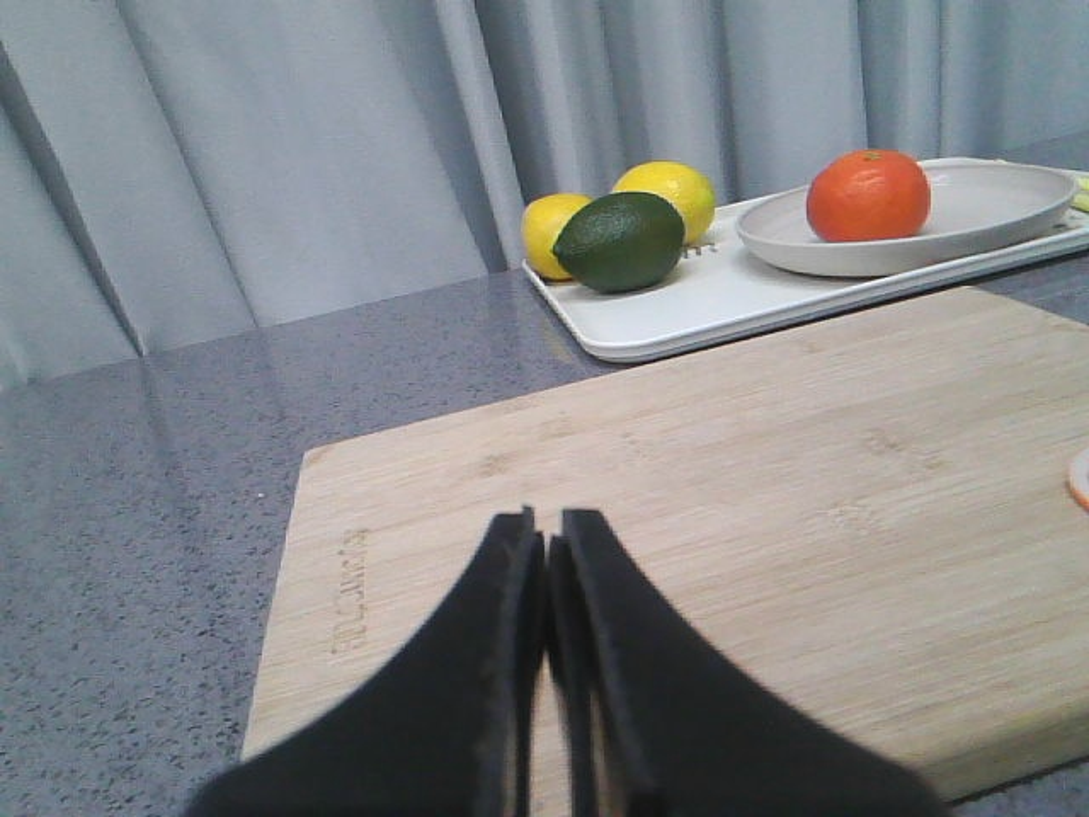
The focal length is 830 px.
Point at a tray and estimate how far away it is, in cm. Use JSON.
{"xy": [724, 297], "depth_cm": 50.9}
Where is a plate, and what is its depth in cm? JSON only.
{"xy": [989, 205], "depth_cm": 56.5}
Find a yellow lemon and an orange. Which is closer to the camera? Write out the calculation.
Yellow lemon: pixel (678, 182), depth ≈ 60.3 cm
Orange: pixel (872, 196), depth ≈ 49.6 cm
Comparison: 49.6 < 60.3
Closer to the camera: orange
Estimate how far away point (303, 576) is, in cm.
27.7
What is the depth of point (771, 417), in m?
0.32
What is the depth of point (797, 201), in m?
0.62
